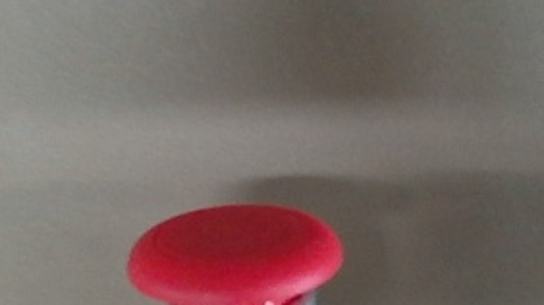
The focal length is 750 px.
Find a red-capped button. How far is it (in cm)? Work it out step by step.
Pixel: (230, 263)
Opposite edges: (141, 291), (335, 231)
Span in the image = sqrt((335 - 141)**2 + (291 - 231)**2) = 203 px
Real span ~ 4.0 cm
Depth = focal length * real span / span in the image = 750 * 4.0 / 203 = 14.8 cm
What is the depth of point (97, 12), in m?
0.18
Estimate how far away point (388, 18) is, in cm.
17.4
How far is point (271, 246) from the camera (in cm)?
14.5
